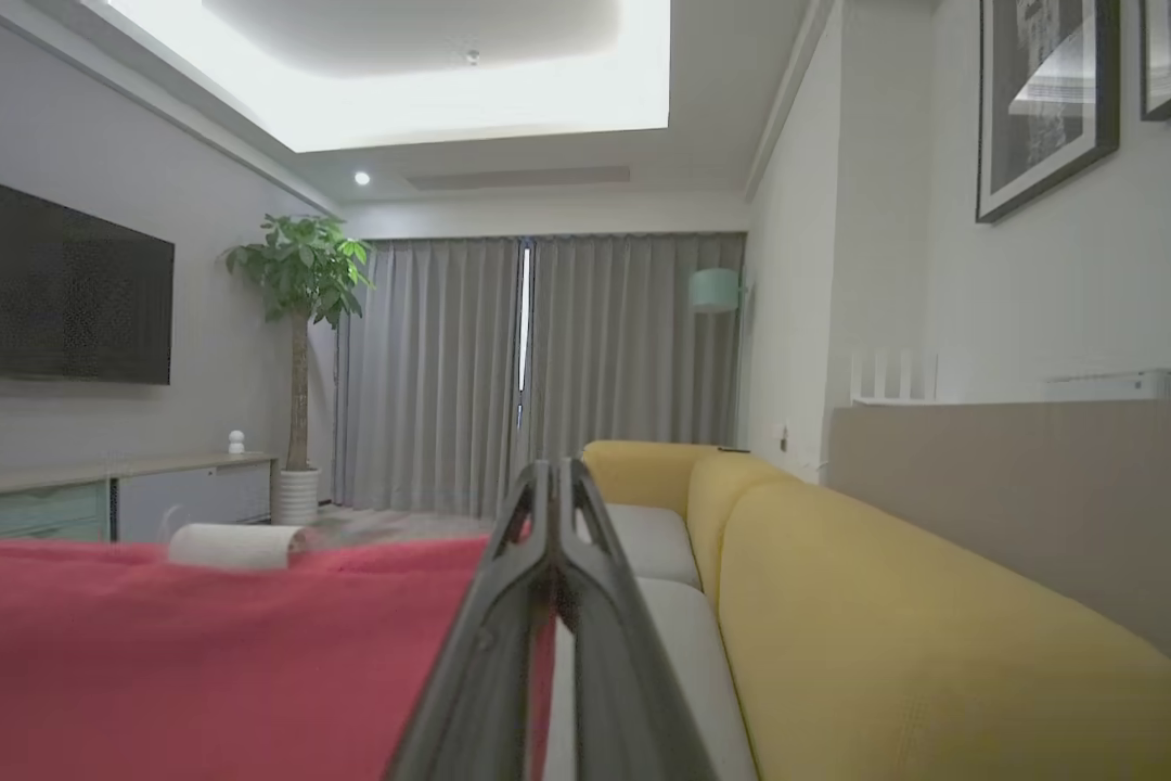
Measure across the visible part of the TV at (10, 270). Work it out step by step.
Real span ≈ 69.1 cm
Edge pixels: (5, 375), (15, 190)
Apparent span = √((15 − 5)² + (375 − 190)²) = 185 px
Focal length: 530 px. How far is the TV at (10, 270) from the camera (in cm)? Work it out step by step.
Distance from the camera = focal length × real span / apparent span = 530 × 69.1 / 185 = 198.0 cm
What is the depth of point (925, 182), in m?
1.539
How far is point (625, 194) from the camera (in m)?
3.498
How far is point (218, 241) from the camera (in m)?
2.943
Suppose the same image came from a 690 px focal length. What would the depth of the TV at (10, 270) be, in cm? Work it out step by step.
Distance from the camera = focal length × real span / apparent span = 690 × 69.1 / 185 = 257.7 cm
